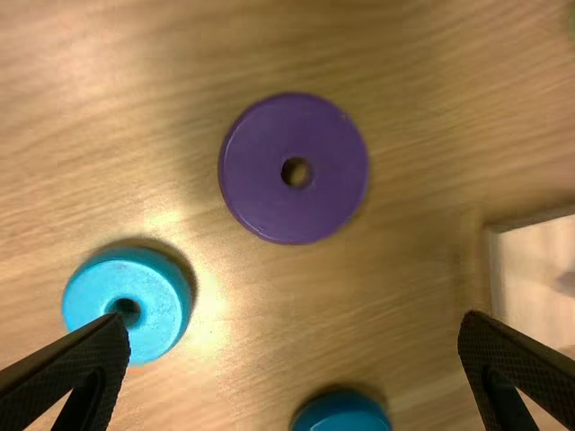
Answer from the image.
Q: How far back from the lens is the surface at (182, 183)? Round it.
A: 7 inches
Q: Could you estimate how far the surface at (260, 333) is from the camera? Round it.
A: 8 inches
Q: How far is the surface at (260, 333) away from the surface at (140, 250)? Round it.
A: 3 inches
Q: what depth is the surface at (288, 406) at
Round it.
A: 9 inches
